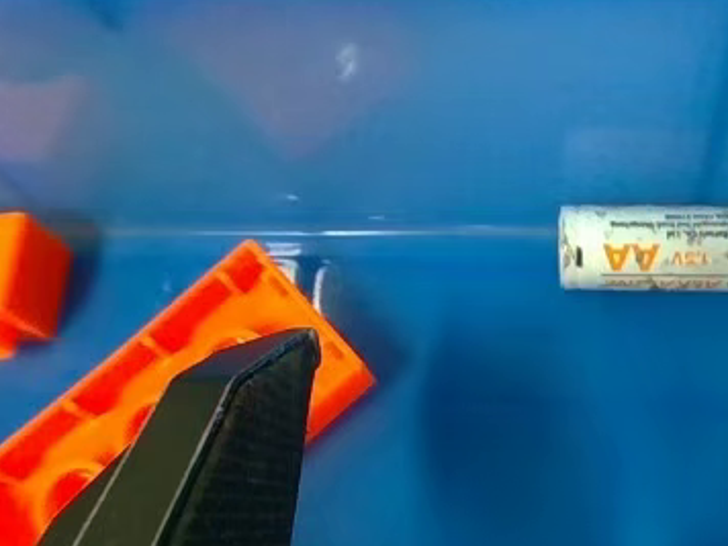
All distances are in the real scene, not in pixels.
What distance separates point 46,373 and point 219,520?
9.7 cm

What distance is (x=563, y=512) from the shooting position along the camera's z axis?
12.1 centimetres

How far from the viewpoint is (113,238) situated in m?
0.162

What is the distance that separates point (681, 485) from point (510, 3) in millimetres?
75

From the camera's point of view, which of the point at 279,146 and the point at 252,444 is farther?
the point at 279,146

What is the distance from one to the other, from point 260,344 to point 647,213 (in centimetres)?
6.9

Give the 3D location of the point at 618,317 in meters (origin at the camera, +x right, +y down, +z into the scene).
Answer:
(0.043, 0.008, 0.132)

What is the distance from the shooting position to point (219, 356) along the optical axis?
8.5 cm

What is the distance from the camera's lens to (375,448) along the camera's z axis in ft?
0.431

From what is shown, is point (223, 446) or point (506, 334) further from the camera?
point (506, 334)

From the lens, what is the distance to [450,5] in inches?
3.91

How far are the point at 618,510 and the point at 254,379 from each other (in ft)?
0.223

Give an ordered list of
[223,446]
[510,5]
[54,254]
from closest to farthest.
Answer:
[223,446] < [510,5] < [54,254]

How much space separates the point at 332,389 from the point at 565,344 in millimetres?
39

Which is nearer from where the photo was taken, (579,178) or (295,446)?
(295,446)

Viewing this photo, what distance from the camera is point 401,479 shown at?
12.8 centimetres

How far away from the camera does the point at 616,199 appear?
0.130 metres

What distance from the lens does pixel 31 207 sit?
0.159m

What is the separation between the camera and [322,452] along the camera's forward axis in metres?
0.133

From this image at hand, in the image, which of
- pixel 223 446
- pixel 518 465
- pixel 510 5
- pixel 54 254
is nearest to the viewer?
pixel 223 446

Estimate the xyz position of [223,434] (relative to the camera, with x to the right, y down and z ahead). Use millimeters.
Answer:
(-12, 14, 71)

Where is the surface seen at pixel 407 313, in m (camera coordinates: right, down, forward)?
(0.008, 0.007, 0.140)

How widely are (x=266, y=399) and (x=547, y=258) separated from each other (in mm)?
73
